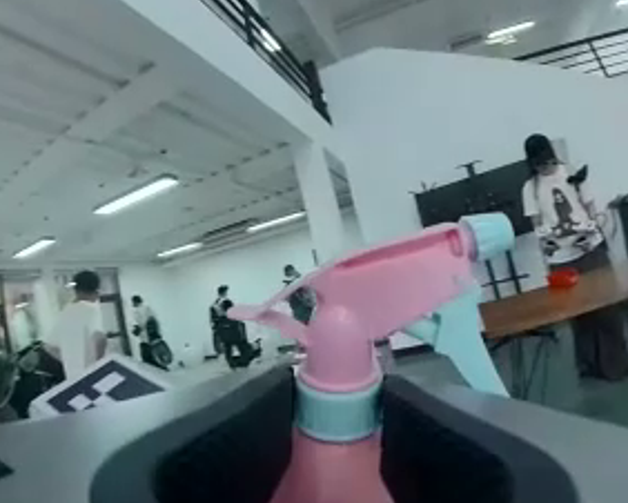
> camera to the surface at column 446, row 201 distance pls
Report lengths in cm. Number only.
311.7
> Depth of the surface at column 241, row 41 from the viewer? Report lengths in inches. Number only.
74.5
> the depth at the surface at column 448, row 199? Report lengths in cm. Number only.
310.9
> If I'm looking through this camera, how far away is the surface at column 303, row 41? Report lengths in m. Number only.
4.640
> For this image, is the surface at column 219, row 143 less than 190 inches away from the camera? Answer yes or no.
Yes.
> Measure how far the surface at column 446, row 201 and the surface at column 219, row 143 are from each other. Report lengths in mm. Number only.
2200
